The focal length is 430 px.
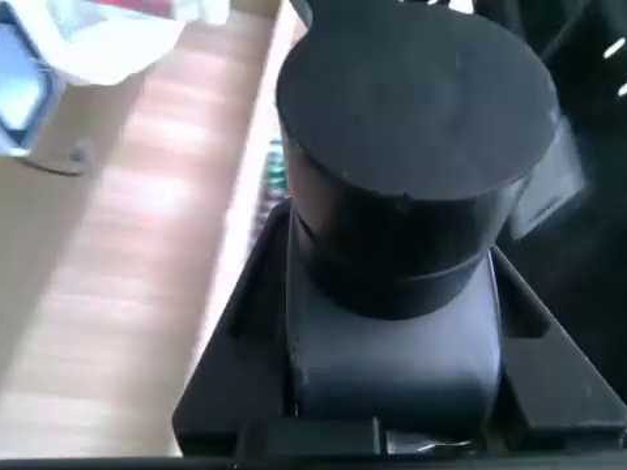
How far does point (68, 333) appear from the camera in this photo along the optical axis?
0.59 meters

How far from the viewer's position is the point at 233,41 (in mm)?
962

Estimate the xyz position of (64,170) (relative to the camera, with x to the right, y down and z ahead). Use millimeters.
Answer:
(-352, -92, 617)

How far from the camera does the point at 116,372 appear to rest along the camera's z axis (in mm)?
577

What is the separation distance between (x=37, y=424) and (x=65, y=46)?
44.6 centimetres

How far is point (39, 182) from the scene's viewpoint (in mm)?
556

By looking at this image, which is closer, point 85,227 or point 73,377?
point 73,377

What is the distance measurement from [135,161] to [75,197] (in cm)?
12.2

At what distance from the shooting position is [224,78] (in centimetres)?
89.9

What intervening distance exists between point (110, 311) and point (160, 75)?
0.50 meters

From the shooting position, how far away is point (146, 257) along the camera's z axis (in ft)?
2.20

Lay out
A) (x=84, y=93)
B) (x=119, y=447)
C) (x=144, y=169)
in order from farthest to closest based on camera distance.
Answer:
(x=144, y=169) → (x=84, y=93) → (x=119, y=447)

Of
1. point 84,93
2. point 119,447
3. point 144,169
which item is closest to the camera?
point 119,447

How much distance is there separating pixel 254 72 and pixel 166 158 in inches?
11.73

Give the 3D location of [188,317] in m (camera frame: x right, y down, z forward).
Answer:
(-0.183, 0.122, 0.637)

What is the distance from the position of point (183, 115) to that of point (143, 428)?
0.55 m

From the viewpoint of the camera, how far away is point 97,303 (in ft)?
2.02

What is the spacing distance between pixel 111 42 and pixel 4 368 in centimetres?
43.2

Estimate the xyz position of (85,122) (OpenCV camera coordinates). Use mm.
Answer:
(-343, -171, 655)

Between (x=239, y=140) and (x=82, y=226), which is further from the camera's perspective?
(x=239, y=140)

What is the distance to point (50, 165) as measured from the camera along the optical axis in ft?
1.88

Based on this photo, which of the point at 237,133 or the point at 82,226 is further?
the point at 237,133

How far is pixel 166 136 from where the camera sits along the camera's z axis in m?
0.80
